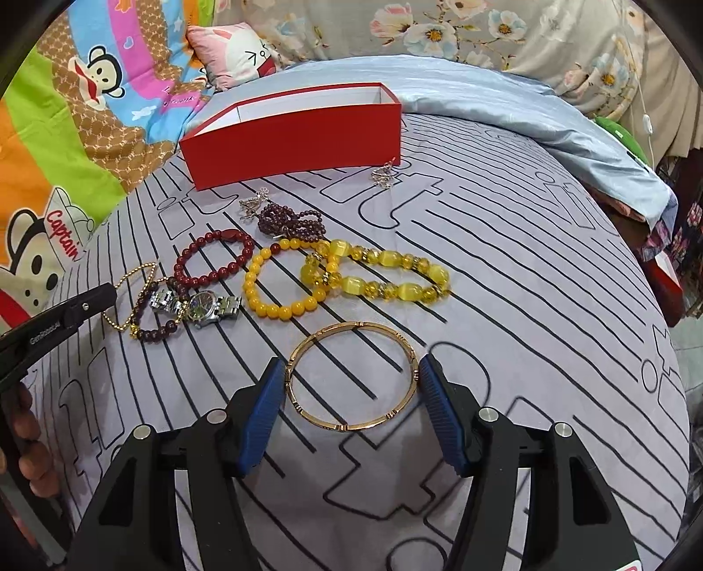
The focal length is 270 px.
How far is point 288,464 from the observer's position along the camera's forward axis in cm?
10.0

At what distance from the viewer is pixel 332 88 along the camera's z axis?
12.45 inches

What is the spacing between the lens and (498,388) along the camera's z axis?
11.3cm

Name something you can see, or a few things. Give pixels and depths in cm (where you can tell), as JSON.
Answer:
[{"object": "red box", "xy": [299, 136], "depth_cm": 22.3}, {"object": "gold bangle", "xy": [352, 378]}]

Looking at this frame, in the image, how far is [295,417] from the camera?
11.4 cm

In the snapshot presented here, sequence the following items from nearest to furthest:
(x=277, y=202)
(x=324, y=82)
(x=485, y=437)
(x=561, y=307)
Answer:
(x=485, y=437) → (x=561, y=307) → (x=277, y=202) → (x=324, y=82)

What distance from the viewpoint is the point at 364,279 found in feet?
0.532

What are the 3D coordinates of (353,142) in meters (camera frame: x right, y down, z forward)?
(0.001, -0.144, 0.228)

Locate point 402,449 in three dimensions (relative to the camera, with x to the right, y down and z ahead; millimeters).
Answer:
(21, 66, 102)

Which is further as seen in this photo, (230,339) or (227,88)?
(227,88)

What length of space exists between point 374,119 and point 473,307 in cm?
18.4

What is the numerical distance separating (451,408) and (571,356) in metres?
0.100

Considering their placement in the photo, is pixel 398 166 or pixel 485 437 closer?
pixel 485 437

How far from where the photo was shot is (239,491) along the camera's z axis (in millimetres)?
90

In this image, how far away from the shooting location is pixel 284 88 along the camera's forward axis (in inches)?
19.11

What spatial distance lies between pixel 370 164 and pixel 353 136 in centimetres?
3.6

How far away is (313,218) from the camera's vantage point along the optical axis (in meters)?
0.203

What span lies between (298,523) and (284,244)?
0.165 m
